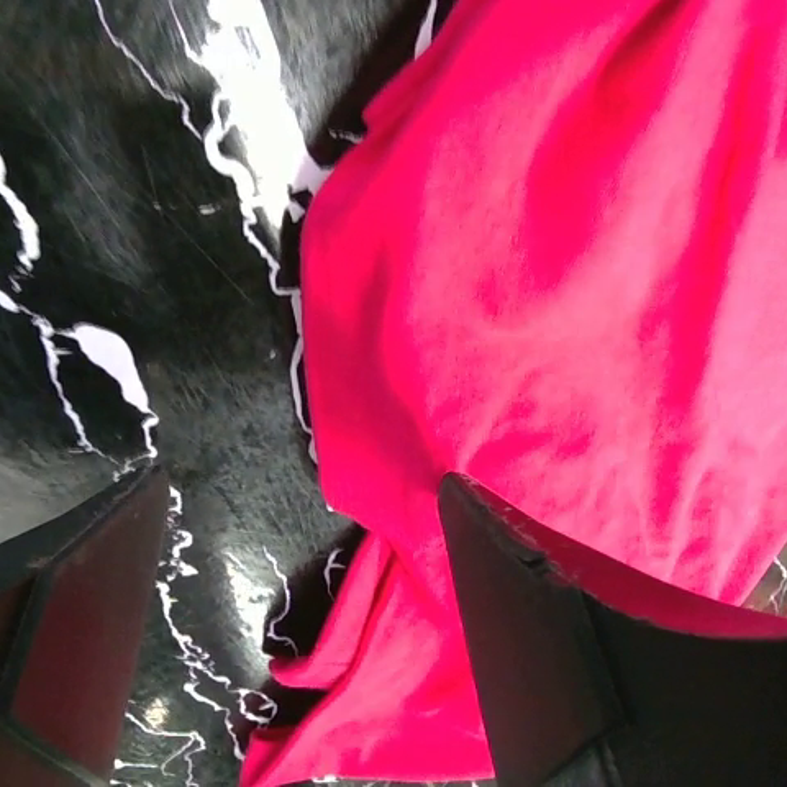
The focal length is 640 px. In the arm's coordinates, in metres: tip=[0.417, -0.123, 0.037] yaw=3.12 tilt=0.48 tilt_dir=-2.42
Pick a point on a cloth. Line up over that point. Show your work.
Cloth: pixel (568, 246)
Where the gripper would land: (272, 429)
Error right in the image ≈ 0.062 m
Error up in the image ≈ 0.050 m
Image right, in the arm's axes = (cos(yaw), sin(yaw)) = (cos(3.12), sin(3.12)) = (-1.000, 0.022)
Image up, in the arm's axes = (-sin(yaw), cos(yaw)) = (-0.022, -1.000)
Move = error right * image right + error up * image up = 0.062 * (-1.000, 0.022) + 0.050 * (-0.022, -1.000) = (-0.063, -0.049) m
Target = tip + move = (0.417, -0.123) + (-0.063, -0.049) = (0.354, -0.172) m
Length of the move = sqrt((-0.063)^2 + (-0.049)^2) = 0.080 m
Lined up before the move (within 0.02 m)? 0.080 >= 0.02, so no
